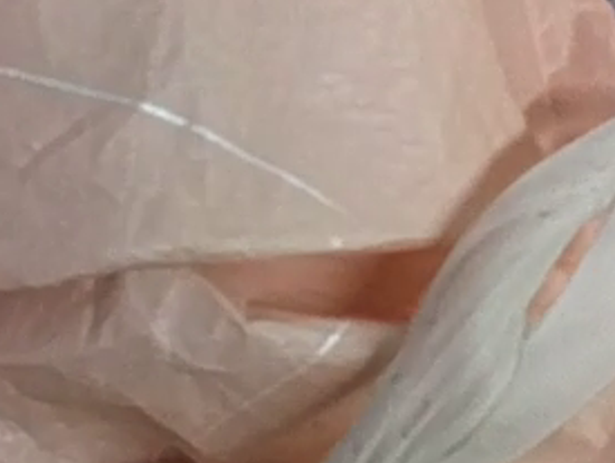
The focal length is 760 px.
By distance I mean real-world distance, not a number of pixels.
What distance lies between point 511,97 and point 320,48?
4.6 centimetres

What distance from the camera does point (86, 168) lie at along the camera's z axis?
93 mm

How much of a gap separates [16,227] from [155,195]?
0.061 ft

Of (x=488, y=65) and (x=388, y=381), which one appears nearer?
(x=388, y=381)

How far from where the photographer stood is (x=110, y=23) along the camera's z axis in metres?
0.092

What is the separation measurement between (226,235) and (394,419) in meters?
0.034

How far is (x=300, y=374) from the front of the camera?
4.16 inches

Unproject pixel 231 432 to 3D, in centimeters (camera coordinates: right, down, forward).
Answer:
(-1.1, 2.9, 10.9)

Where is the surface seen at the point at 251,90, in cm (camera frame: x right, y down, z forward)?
(-0.7, -1.9, 10.0)

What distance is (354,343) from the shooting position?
0.347 feet

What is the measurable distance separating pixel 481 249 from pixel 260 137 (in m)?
0.035

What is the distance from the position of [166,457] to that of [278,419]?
22 millimetres

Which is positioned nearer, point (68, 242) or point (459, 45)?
point (68, 242)

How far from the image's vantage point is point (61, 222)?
9.4 cm

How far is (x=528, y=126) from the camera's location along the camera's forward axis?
14.0 cm

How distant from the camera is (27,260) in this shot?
93 millimetres

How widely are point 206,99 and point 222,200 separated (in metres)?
0.013

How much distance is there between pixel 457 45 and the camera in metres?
0.119

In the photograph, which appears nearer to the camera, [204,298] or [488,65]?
[204,298]

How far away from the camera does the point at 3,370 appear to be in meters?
0.103

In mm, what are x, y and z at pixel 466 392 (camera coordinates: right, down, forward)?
(22, 22, 102)
